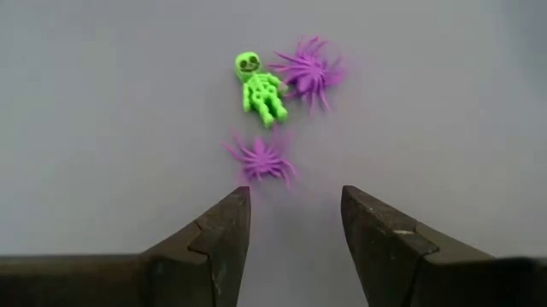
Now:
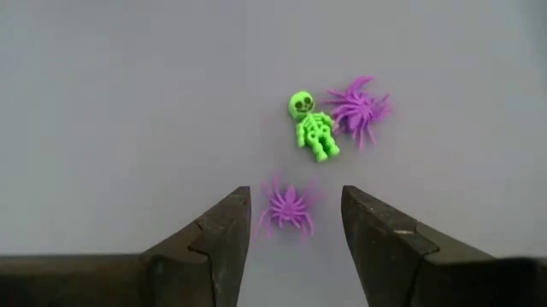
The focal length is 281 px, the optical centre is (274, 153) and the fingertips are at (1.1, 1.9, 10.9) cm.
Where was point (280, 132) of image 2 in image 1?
[226, 96]
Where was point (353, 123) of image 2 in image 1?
[303, 84]
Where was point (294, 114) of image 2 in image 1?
[239, 74]
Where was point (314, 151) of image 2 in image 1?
[259, 112]
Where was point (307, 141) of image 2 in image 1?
[252, 102]
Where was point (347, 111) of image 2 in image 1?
[296, 72]
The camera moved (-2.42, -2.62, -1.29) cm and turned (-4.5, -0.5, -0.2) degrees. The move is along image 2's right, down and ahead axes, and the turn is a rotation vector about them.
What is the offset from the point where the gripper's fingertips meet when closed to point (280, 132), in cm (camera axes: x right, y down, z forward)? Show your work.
In image 1: (226, 96)
Lens distortion: small
Without the rotation = (226, 96) rotated by (4.5, 0.5, 0.2) degrees = (228, 73)
Disparity in y = 73 - 132 = -59 px
Pixels from centre = 73 - 153 = -80 px
Depth = (focal length * move down - pixels from centre * move ahead) / disparity = (281 * (-2.62) - (-80) * (-1.29)) / (-59) = (-736.22 - 103.2) / (-59) = -839.42 / (-59) = 14.2 cm
Right of the camera = (x - centre x) * depth / focal length = (280 - 274) * 14.2 / 281 = 0.3 cm
Down from the camera = (y - centre y) * depth / focal length = (132 - 153) * 14.2 / 281 = -1.1 cm
Offset = (right, down, depth) - fingertips = (0.3, -1.1, 14.2) - (1.1, 1.9, 10.9) = (-0.8, -3.0, 3.3) cm
Between the fingers? no
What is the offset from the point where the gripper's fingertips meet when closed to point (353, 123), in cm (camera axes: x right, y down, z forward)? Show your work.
In image 1: (303, 84)
Lens distortion: small
Without the rotation = (303, 84) rotated by (4.5, 0.5, 0.2) degrees = (306, 60)
Disparity in y = 60 - 123 = -63 px
Pixels from centre = 60 - 153 = -93 px
Depth = (focal length * move down - pixels from centre * move ahead) / disparity = (281 * (-2.62) - (-93) * (-1.29)) / (-63) = (-736.22 - 119.97) / (-63) = -856.19 / (-63) = 13.6 cm
Right of the camera = (x - centre x) * depth / focal length = (353 - 274) * 13.6 / 281 = 3.8 cm
Down from the camera = (y - centre y) * depth / focal length = (123 - 153) * 13.6 / 281 = -1.5 cm
Offset = (right, down, depth) - fingertips = (3.8, -1.5, 13.6) - (1.1, 1.9, 10.9) = (2.7, -3.4, 2.7) cm
Between the fingers? no
